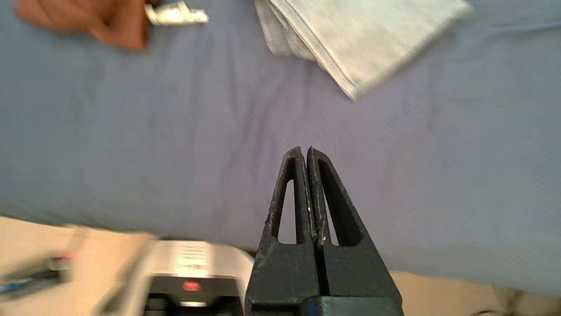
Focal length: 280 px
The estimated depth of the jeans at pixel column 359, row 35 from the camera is 0.348 metres.
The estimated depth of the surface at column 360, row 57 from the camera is 0.354 metres.
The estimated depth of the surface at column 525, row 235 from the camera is 0.326 metres.
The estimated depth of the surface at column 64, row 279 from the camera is 1.058 metres.
